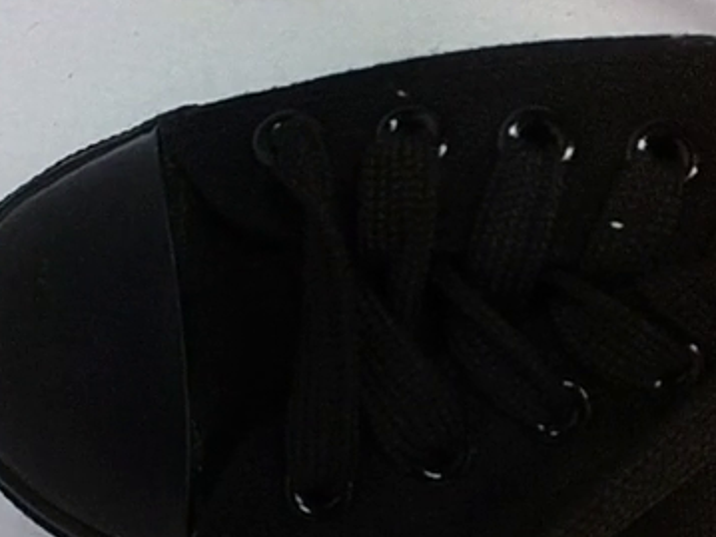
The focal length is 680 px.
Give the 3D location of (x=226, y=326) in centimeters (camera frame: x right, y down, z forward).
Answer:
(-1.7, 0.8, 8.8)

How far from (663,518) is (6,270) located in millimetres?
100

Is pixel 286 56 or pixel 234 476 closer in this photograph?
pixel 234 476

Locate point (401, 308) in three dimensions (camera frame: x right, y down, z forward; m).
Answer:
(0.005, 0.005, 0.080)

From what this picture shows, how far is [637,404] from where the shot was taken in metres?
0.075

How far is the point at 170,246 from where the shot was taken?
9.1cm

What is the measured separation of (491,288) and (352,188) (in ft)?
0.069

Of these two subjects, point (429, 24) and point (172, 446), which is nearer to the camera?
point (172, 446)

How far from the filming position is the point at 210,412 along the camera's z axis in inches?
3.42

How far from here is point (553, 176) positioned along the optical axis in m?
0.078

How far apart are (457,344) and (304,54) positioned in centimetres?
8.7

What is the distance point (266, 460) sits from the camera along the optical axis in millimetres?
84

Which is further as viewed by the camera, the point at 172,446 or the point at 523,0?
the point at 523,0

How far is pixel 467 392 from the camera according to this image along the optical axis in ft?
0.262

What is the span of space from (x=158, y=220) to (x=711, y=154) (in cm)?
7.4

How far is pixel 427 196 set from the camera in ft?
0.265

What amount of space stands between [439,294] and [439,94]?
2.6 cm

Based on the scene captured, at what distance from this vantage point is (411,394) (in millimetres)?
80

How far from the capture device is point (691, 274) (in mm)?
72

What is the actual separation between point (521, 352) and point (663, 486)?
2.3 cm

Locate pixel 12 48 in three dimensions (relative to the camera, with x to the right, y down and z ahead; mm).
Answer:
(-92, -60, 160)
